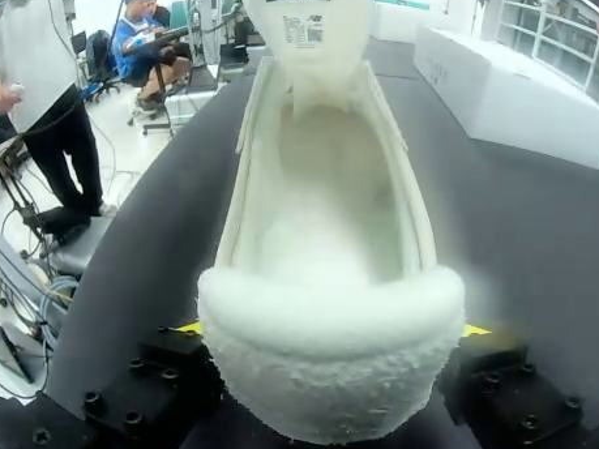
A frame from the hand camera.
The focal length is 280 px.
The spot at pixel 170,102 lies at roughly 1.662m from the camera.
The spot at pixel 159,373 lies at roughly 0.063m from the camera.
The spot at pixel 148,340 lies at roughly 0.070m from the camera.
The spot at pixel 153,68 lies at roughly 1.772m from the camera.
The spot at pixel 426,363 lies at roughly 0.051m from the camera.
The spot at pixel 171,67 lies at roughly 1.955m from the camera.
